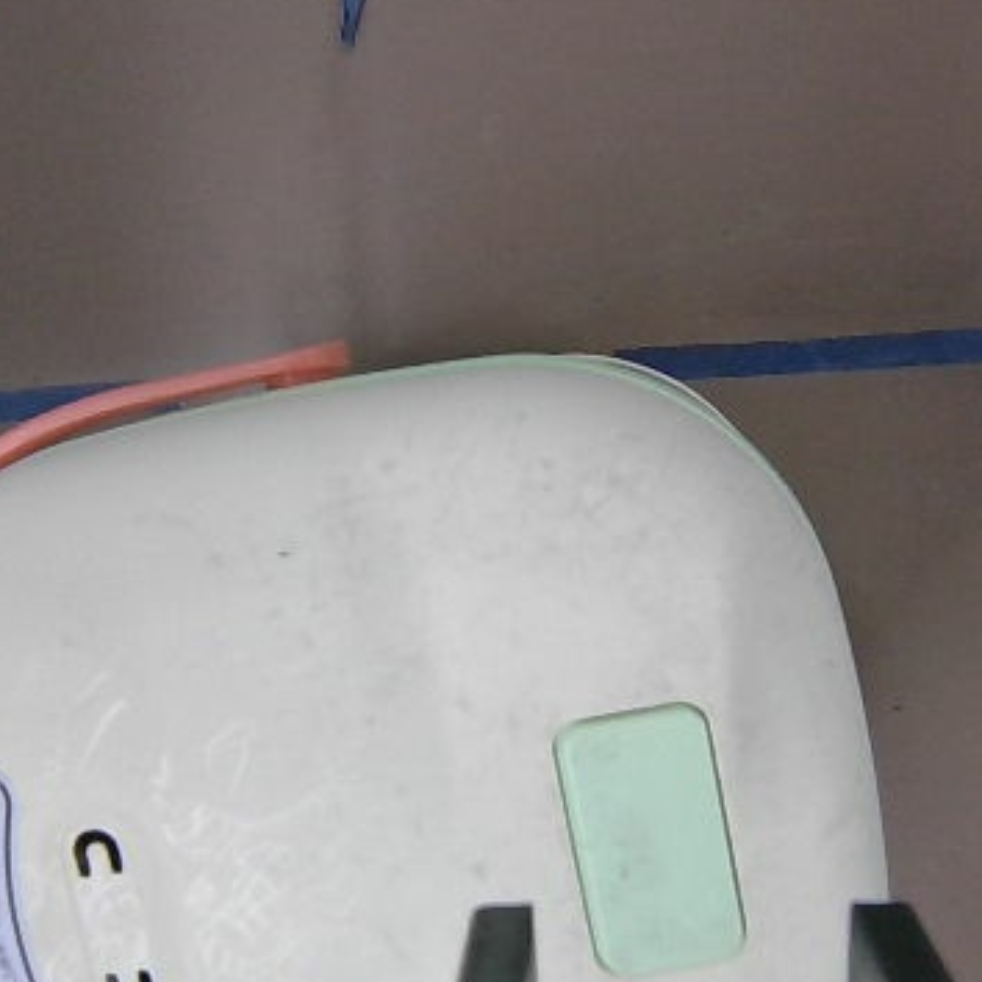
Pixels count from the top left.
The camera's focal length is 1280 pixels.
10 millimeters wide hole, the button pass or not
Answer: no
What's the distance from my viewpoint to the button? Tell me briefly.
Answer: Close to 212 millimeters.
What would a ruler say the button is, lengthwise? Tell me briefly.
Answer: Roughly 46 millimeters.
